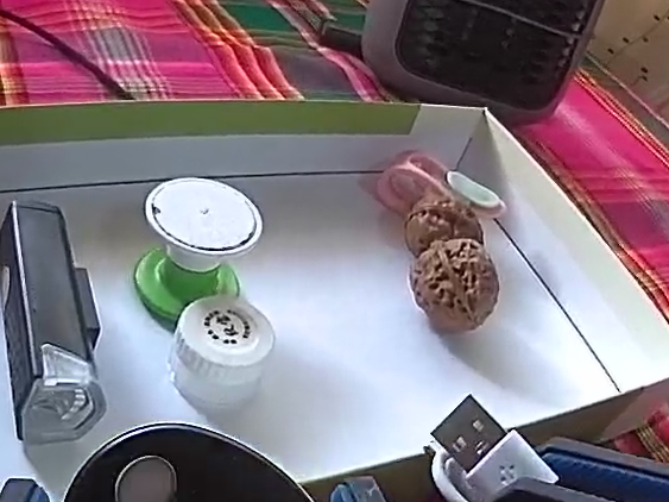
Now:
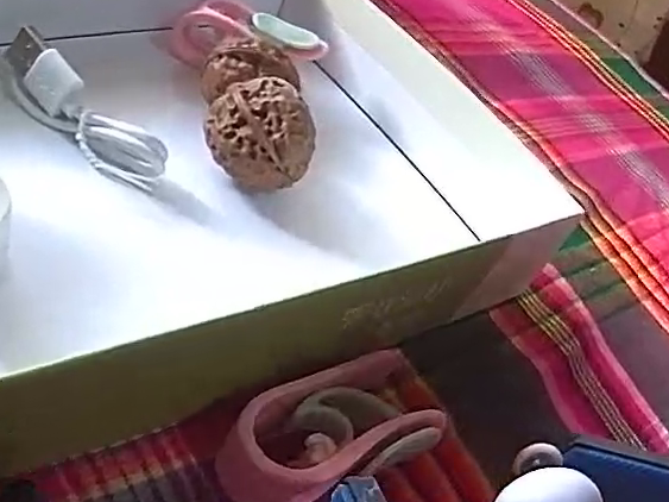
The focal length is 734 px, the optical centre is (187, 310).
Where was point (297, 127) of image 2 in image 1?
[487, 285]
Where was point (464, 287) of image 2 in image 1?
[602, 424]
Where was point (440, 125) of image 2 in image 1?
[591, 285]
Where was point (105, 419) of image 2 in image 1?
out of view
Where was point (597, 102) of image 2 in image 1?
out of view
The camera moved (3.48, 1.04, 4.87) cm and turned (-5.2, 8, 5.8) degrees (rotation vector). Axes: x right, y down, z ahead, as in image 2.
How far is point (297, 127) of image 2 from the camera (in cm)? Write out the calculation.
Same point in image 1: (487, 285)
Lens distortion: too large to triangulate
Depth ≈ 18.7 cm
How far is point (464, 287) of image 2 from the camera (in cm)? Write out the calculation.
Same point in image 1: (602, 424)
Lens distortion: too large to triangulate
Depth ≈ 17.3 cm
